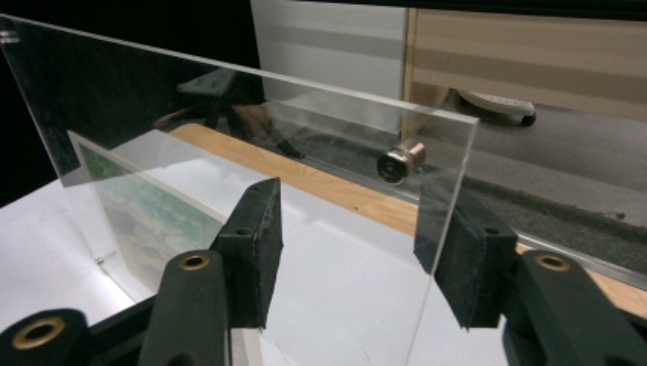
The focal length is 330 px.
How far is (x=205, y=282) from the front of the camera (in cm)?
6.2

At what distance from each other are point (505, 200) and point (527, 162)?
27.3 centimetres

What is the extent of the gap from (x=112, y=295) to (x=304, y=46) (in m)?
1.359

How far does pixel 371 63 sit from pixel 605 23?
727 millimetres

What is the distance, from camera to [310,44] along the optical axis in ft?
4.739

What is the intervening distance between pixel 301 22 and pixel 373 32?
332 millimetres

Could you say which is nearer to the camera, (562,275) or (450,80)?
(562,275)

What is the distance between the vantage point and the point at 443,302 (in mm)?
288

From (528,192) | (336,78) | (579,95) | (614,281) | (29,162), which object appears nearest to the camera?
(614,281)

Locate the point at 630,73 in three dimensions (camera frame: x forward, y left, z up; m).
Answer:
(0.937, -0.878, 0.313)

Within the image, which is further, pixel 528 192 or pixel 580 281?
pixel 528 192

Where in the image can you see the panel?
[321, 153]

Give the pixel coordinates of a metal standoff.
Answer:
[400,162]

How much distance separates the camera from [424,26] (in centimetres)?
117.8

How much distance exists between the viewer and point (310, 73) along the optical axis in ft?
5.043

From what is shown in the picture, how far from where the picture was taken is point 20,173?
0.872 m

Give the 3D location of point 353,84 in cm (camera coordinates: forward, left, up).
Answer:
(145.0, -13.7, 43.5)

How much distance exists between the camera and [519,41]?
104.5 cm

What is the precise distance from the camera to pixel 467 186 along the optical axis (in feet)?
4.175
